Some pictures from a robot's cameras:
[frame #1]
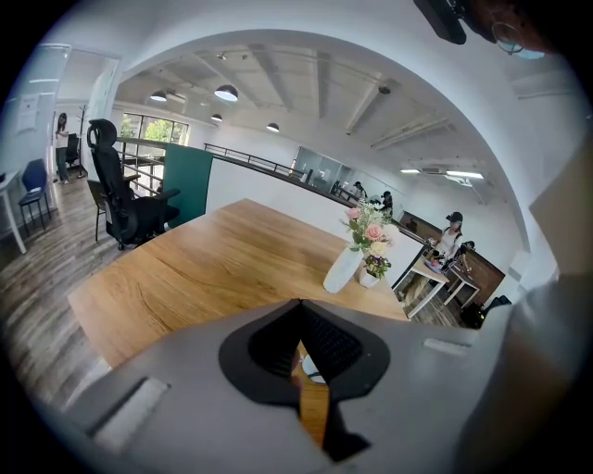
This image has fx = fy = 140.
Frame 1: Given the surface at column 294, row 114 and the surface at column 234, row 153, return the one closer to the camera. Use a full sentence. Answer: Of the surface at column 294, row 114 and the surface at column 234, row 153, nearest the camera position is the surface at column 294, row 114.
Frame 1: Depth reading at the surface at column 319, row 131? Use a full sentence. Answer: Along the camera's viewing axis, the surface at column 319, row 131 is 4.59 m out.
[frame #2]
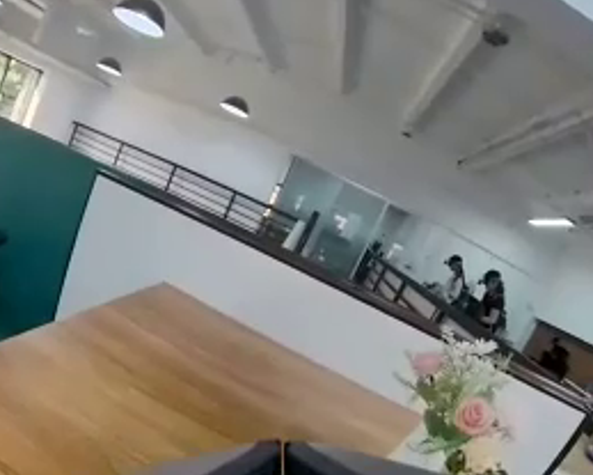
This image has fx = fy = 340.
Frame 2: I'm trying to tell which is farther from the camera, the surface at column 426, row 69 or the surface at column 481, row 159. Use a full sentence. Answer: Given the surface at column 426, row 69 and the surface at column 481, row 159, the farther one from the lens is the surface at column 481, row 159.
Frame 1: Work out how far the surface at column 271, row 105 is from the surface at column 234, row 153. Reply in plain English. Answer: Straight-line distance, the surface at column 271, row 105 to the surface at column 234, row 153: 2.46 m.
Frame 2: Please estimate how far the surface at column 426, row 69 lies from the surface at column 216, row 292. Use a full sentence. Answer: A string stretched from the surface at column 426, row 69 to the surface at column 216, row 292 would measure 4.31 m.
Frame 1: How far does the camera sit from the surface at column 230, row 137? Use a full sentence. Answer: The surface at column 230, row 137 has a depth from the camera of 4.94 m.
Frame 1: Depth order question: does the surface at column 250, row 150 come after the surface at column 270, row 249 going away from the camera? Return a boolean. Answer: true
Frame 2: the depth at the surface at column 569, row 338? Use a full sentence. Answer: The camera depth at the surface at column 569, row 338 is 4.47 m.
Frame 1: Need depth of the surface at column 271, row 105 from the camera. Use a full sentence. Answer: The surface at column 271, row 105 has a depth from the camera of 4.21 m.
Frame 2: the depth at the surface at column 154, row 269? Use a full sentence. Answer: The camera depth at the surface at column 154, row 269 is 0.97 m.
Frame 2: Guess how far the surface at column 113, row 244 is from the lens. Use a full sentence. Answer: Seen from the camera, the surface at column 113, row 244 lies at a depth of 0.98 m.
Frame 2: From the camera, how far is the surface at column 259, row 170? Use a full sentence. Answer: Measured from the camera, the surface at column 259, row 170 is 5.81 m away.
